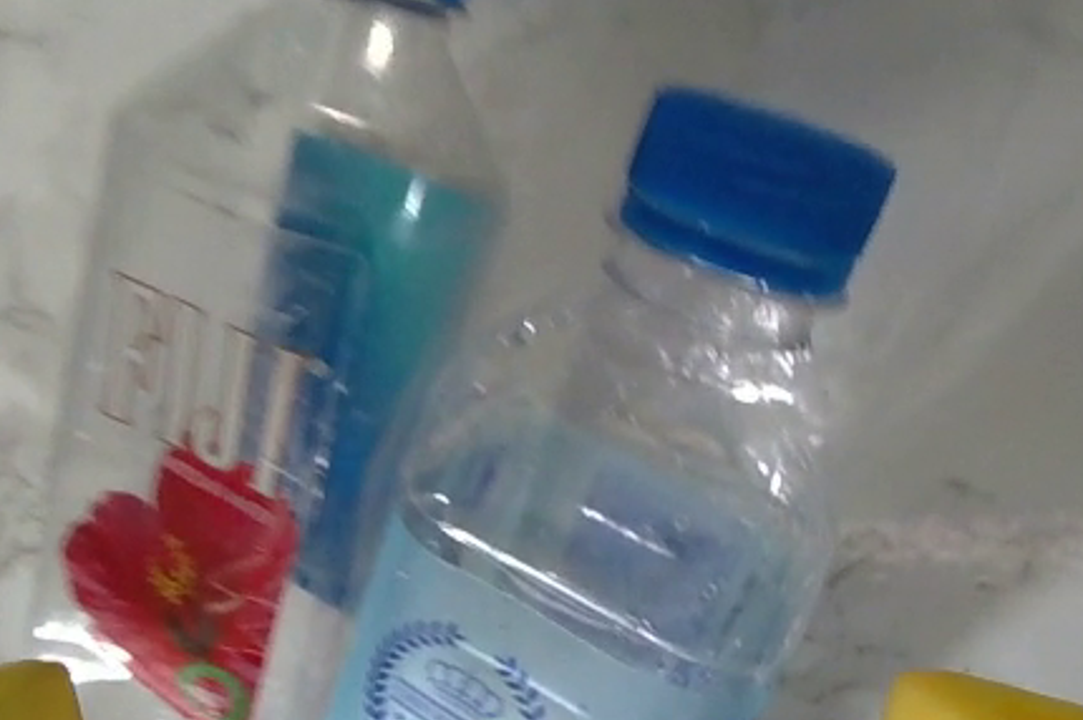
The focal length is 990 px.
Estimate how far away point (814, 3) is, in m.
0.148
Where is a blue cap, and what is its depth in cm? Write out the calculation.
Pixel: (741, 190)
Edges: (635, 151), (867, 234)
Apparent size = sqrt((867 - 635)**2 + (234 - 151)**2) = 246 px
Physical size ~ 2.9 cm
Depth = focal length * physical size / apparent size = 990 * 2.9 / 246 = 11.7 cm
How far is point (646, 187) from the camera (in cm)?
12.2
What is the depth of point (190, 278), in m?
0.138
